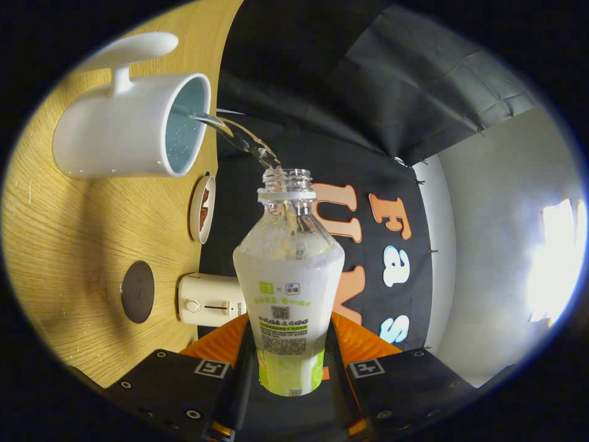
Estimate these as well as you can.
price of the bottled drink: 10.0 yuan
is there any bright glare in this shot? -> yes, over on the right side
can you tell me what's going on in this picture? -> a gripper holds a plastic bottle while liquid streams between it and a mug, with a wooden table, a black backdrop and big colorful letters behind, all seen sideways through a fisheye lens.
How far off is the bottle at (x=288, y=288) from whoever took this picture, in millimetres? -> 80 mm.
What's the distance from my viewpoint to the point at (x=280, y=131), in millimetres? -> 996 mm.
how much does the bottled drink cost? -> the bottled drink costs 10.0 yuan.
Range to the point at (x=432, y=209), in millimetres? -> 1701 mm.
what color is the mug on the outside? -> white
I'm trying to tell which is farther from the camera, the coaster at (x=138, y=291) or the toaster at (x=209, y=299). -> The toaster.
